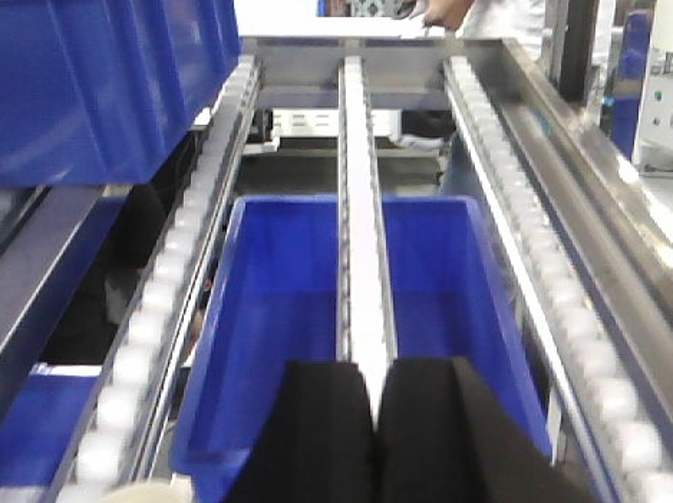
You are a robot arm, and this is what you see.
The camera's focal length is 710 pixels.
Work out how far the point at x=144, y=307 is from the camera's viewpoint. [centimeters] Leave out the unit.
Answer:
51.3
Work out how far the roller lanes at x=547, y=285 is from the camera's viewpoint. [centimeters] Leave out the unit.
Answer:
52.5
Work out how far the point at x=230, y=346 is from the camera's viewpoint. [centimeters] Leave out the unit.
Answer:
91.2
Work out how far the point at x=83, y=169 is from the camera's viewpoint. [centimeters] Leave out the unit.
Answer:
60.7
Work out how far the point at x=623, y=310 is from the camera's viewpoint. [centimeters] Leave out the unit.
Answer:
50.1
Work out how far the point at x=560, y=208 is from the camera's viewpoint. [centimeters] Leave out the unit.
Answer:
63.7
